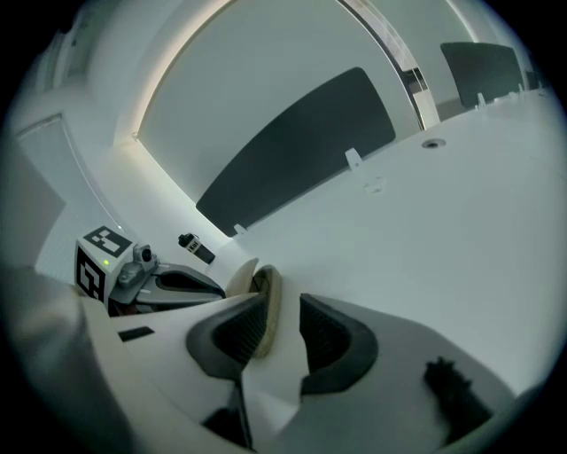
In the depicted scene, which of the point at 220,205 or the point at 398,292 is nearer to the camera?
the point at 398,292

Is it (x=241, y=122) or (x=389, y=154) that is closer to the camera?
(x=389, y=154)

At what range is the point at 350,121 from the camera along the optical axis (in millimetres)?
293

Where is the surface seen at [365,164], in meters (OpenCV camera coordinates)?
(0.237, -0.184, 0.344)

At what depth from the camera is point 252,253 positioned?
1.371ft

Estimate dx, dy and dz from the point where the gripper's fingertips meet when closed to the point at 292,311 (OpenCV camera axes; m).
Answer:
(0.018, 0.080, 0.081)

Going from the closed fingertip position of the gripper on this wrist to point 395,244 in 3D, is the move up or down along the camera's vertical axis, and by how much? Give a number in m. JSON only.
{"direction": "up", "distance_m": 0.028}

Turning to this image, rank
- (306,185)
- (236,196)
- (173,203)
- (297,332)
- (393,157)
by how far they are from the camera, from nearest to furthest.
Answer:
1. (297,332)
2. (393,157)
3. (306,185)
4. (236,196)
5. (173,203)

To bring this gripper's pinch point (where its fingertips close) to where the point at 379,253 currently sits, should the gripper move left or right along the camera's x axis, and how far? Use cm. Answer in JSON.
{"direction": "right", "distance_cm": 13.8}

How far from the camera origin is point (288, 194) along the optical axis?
0.47 meters

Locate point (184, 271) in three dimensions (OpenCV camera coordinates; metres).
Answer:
(-0.148, 0.067, 0.163)

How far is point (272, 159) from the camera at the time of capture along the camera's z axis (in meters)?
0.40

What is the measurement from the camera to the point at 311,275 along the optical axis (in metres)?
0.22

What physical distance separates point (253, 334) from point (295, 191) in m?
0.43

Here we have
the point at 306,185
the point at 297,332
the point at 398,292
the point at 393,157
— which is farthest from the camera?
the point at 306,185

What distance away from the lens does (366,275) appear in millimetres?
156

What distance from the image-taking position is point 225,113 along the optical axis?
45.2cm

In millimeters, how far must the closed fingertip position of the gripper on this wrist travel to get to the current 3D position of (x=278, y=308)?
130

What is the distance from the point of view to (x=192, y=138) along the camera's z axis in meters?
0.52

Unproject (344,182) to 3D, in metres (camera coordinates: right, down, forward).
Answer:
(0.167, -0.126, 0.355)

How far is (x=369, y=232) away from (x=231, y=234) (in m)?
0.61

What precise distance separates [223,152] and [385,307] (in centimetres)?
75.4

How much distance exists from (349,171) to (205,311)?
1.494 feet

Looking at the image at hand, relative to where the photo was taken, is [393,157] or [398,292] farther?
[393,157]

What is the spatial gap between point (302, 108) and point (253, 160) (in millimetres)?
216

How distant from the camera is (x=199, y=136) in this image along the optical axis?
1.694ft

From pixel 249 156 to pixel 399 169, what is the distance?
421mm
